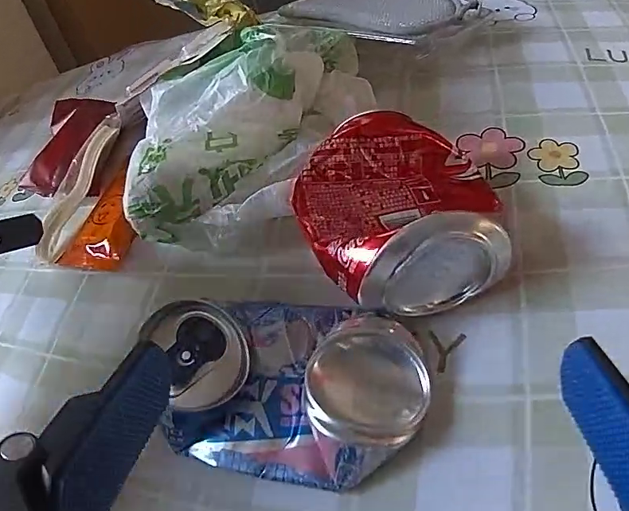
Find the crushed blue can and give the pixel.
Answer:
(287,400)

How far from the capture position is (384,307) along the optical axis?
0.201m

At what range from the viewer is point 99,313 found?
27.9cm

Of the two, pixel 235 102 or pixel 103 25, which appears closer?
pixel 235 102

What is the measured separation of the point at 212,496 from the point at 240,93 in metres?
0.197

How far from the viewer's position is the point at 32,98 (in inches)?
23.12

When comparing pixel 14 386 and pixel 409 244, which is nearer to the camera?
pixel 409 244

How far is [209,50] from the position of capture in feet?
0.918

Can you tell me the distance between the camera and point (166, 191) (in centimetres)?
25.4

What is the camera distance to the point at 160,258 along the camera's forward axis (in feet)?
0.961

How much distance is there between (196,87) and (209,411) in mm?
172

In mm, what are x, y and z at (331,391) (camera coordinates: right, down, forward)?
(6, 53, 185)

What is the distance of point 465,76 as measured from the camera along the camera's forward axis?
33.0 cm

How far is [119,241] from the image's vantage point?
0.963ft

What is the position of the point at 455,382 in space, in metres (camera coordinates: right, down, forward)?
(0.058, 0.054, 0.195)

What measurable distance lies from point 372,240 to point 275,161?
108mm

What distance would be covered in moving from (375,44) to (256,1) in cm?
117.7

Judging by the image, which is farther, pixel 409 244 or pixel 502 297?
pixel 502 297
